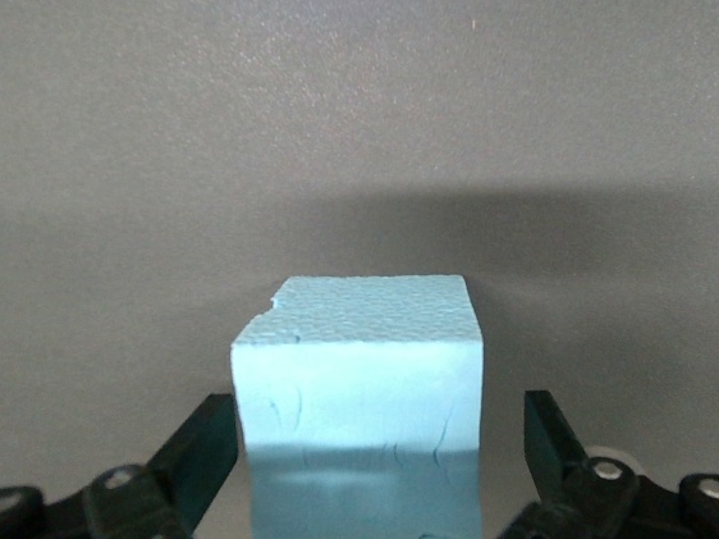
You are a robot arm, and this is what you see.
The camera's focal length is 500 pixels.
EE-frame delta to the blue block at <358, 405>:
Left: 0.2 centimeters, up: 3.0 centimeters, back: 5.3 centimeters
